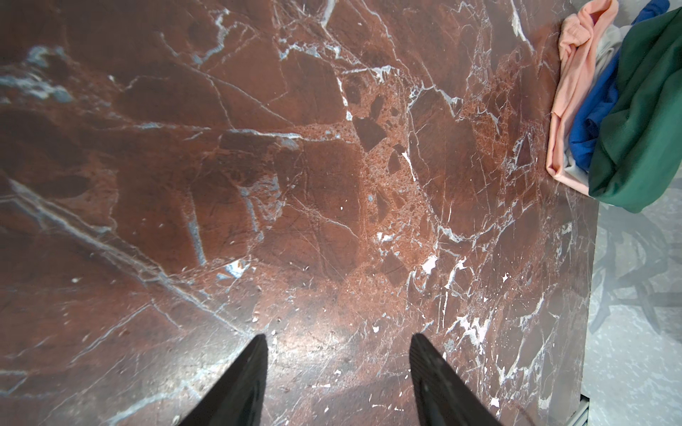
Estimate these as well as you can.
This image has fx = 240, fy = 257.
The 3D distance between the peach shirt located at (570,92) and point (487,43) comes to 19.3 cm.
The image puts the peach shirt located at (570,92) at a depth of 34.4 cm.
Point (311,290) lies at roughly 16.6 cm from the camera.
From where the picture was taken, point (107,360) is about 11.2 cm away.
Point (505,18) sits 27.6 cm from the camera.
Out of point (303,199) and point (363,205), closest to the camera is point (303,199).
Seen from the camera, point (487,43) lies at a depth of 25.9 cm.
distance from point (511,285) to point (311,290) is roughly 30.0 cm
